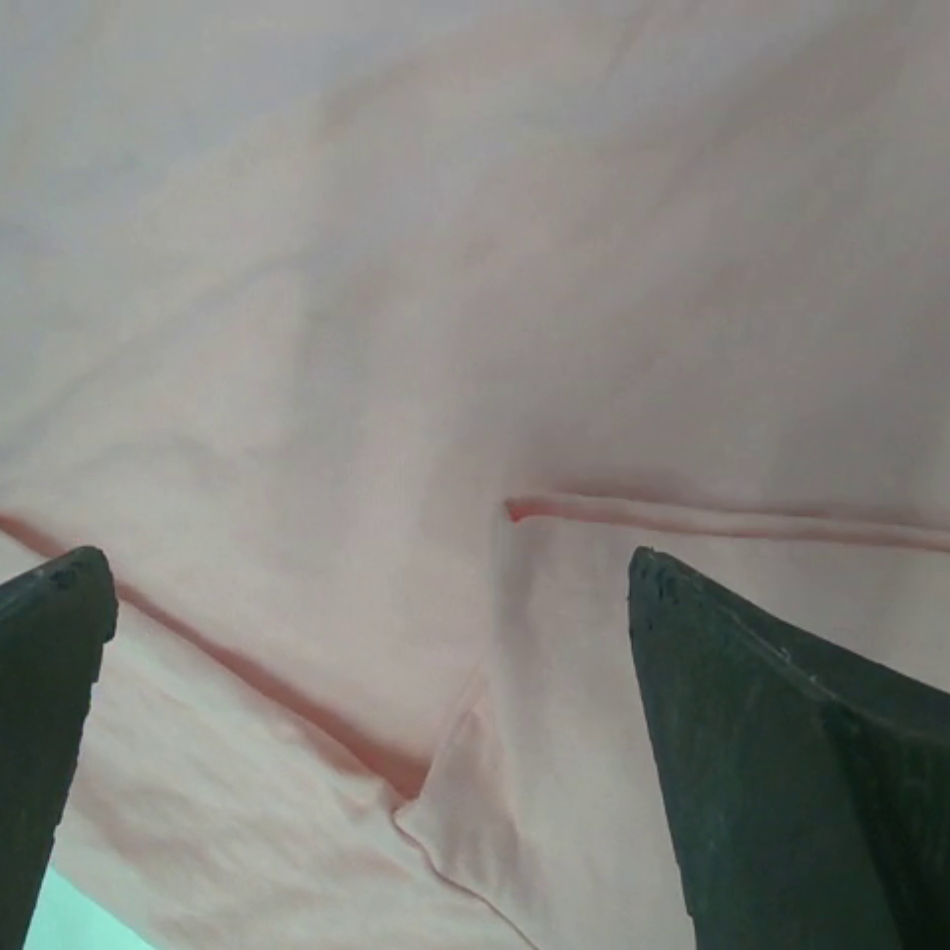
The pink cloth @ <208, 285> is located 13cm from the end effector's fingertips.
